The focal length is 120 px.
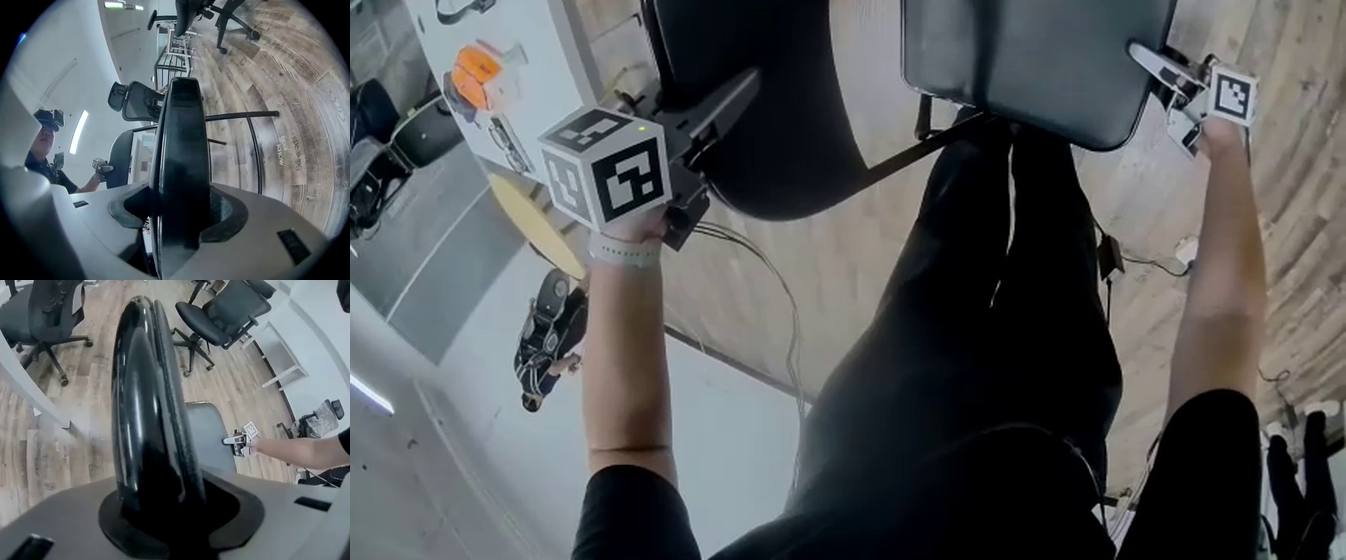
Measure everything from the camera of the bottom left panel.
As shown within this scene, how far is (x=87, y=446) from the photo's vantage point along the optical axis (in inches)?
27.15

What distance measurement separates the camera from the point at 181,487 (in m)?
0.066

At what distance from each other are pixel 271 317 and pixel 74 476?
428.6 cm

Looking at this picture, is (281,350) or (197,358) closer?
(197,358)

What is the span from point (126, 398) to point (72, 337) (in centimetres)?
118.1

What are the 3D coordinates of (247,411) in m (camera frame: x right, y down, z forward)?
(0.911, -0.097, 1.457)

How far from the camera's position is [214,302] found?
0.953 m

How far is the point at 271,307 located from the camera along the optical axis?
0.777 metres

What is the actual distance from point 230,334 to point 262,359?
7.111 feet

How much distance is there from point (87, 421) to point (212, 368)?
1435 millimetres

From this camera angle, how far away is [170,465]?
2.55 inches

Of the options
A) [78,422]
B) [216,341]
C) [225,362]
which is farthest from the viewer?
[225,362]

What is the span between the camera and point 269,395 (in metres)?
1.919

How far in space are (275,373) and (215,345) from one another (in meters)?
2.633

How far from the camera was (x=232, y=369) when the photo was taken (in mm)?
1639

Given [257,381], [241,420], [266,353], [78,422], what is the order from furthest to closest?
[266,353] > [257,381] > [241,420] > [78,422]

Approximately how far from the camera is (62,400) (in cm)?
67.8

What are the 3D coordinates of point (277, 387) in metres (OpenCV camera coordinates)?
(2.238, -0.653, 2.242)

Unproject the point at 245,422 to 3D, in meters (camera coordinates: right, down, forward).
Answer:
(0.833, 0.036, 1.377)

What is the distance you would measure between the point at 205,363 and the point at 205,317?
1.817 feet

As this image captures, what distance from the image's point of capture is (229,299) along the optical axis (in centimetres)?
87.9

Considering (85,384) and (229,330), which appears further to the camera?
(229,330)
